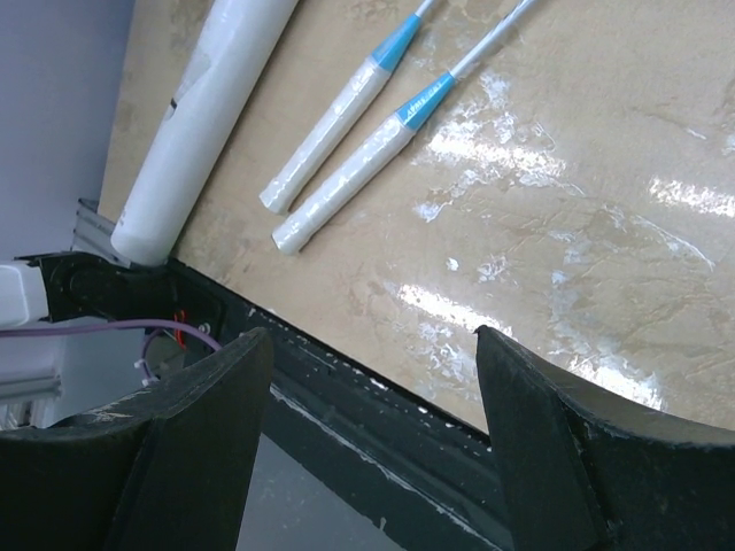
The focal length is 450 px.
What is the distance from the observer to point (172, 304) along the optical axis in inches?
20.00

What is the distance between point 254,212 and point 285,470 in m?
0.258

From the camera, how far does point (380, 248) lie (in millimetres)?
381

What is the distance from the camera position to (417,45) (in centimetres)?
36.1

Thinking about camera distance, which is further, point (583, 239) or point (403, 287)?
point (403, 287)

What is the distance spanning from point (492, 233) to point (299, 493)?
29.5cm

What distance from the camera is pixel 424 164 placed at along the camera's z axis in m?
0.358

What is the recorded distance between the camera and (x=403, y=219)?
0.368 m

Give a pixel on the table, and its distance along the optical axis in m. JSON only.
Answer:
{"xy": [597, 230], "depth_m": 0.285}

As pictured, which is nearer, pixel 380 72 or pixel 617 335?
pixel 617 335

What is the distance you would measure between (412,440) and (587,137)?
25.2cm

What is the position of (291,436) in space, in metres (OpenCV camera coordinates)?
(-0.081, 0.146, 0.426)

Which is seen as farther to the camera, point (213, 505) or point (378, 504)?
point (378, 504)

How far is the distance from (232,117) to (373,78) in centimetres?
17.8

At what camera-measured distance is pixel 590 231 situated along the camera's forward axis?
0.287 meters

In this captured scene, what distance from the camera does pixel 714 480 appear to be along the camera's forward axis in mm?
48

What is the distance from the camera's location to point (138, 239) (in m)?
0.499

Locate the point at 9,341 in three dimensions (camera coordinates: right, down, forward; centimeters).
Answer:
(-55.9, 9.0, 67.9)
